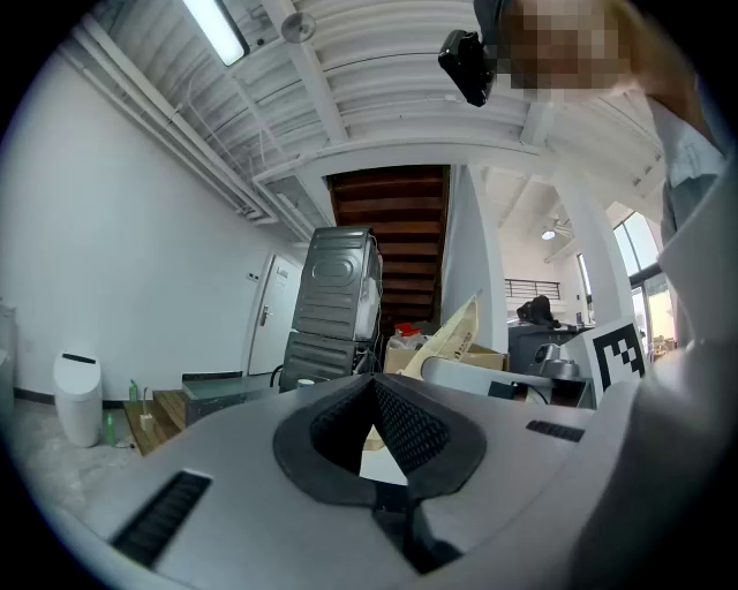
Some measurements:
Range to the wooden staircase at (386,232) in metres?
1.99
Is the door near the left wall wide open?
No, it looks closed.
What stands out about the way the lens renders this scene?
It has a strong wide-angle fisheye look, with curved lines and dark rounded corners.
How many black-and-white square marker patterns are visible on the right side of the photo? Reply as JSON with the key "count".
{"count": 1}
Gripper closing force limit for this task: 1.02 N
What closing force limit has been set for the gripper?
The gripper's closing force limit is set to 1.02 N.
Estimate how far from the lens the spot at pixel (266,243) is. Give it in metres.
2.51
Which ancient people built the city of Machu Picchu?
The Inca
